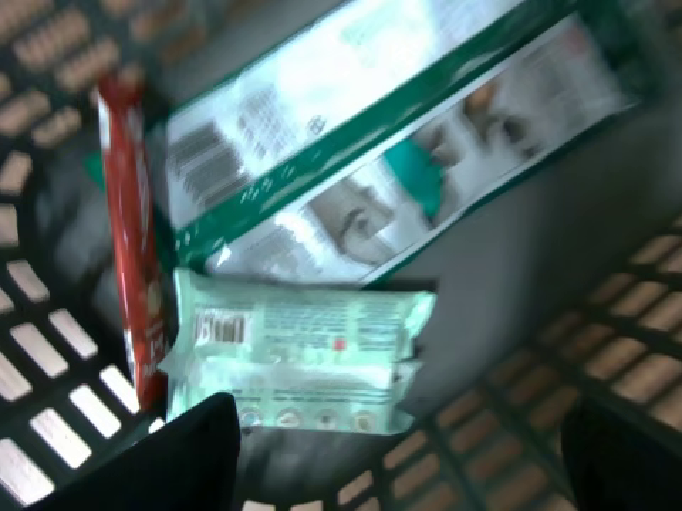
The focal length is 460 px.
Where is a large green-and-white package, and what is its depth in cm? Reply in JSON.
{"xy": [395, 142], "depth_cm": 26.0}
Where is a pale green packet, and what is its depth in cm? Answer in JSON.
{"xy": [296, 348], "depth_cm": 24.6}
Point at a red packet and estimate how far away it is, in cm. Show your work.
Pixel: (132, 243)
Edges: (114, 77), (158, 414)
Span in pixels = sqrt((158 - 114)^2 + (414 - 77)^2) = 340 px
Actual span: about 17.0 cm
Distance = focal length * actual span / span in pixels = 460 * 17.0 / 340 = 23.0 cm
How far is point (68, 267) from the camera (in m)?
0.24
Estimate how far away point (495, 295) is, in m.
0.28
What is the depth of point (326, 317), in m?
0.25
